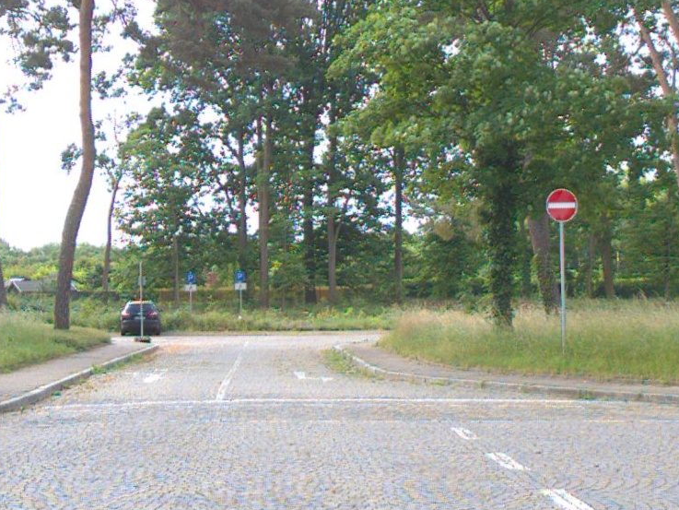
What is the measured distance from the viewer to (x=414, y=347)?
38344mm

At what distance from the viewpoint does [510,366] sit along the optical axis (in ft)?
95.4

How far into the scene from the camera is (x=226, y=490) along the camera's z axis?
38.1 ft

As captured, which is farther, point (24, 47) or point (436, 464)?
point (24, 47)

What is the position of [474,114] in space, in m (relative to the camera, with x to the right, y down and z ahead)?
(3.15, -3.13, 35.16)

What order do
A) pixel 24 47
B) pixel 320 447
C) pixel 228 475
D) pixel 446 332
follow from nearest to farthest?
1. pixel 228 475
2. pixel 320 447
3. pixel 446 332
4. pixel 24 47

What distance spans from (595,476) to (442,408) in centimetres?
885

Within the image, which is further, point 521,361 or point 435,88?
point 435,88

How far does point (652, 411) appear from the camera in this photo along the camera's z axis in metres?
20.7

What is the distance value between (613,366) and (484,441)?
11.0m

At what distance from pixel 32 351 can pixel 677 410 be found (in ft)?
60.4

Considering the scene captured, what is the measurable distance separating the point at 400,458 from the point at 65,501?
399 centimetres

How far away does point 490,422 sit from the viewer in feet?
60.6

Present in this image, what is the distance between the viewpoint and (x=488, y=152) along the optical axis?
32.3m

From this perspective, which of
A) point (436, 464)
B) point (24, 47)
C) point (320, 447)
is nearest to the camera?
point (436, 464)

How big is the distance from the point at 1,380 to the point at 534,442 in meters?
14.8

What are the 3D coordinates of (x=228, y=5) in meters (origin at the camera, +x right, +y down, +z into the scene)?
(-3.32, -7.10, 44.51)

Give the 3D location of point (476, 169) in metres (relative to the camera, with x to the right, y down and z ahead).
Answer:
(3.14, -1.87, 34.46)

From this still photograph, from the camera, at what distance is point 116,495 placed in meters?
11.5

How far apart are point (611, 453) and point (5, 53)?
40.9 m

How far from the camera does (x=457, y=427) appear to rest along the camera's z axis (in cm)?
1787

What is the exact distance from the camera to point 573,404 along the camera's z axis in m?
22.0

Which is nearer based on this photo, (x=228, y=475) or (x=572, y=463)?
(x=228, y=475)
